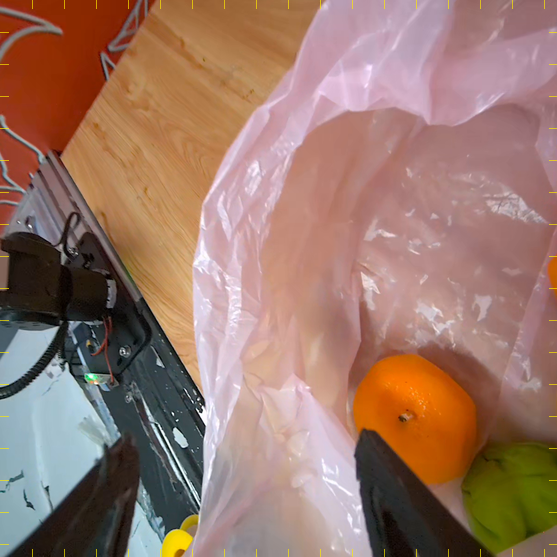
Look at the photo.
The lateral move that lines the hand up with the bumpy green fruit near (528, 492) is 0.152 m to the right.
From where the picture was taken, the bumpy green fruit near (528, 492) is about 0.171 m away.
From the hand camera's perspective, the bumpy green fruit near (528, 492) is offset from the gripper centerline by 0.089 m down.
